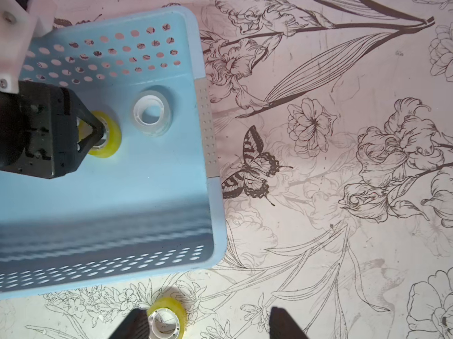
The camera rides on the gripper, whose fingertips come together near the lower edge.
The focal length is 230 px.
Query: The yellow tape roll at x=166, y=313 is on the left or the right of the end effector? Tell me briefly.
Result: Easy: left.
Query: In the direction the gripper is pointing, how far off is the yellow tape roll at x=166, y=313, in mm? Tell me briefly.
Result: 114 mm from the fingertips.
Query: In order to align with the light blue perforated plastic basket at x=125, y=219, should the arm translate left or right? Tell me briefly.
Result: Easy: left.
Query: In gripper-forward terms, how far away is the light blue perforated plastic basket at x=125, y=219 from the tips, in mm? Tell me briefly.
Result: Looks like 166 mm.
